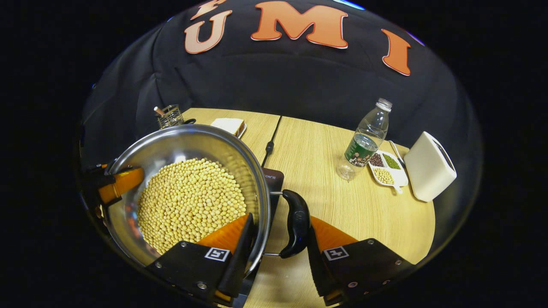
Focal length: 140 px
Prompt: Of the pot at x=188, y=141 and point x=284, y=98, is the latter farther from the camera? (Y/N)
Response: Y

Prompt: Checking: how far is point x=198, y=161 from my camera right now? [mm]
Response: about 211 mm

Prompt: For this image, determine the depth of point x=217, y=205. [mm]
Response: about 171 mm

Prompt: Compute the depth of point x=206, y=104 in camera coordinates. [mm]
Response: about 607 mm

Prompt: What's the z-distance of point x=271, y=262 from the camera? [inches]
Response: about 7.2 in

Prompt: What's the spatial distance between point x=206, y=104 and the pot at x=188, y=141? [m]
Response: about 0.559 m

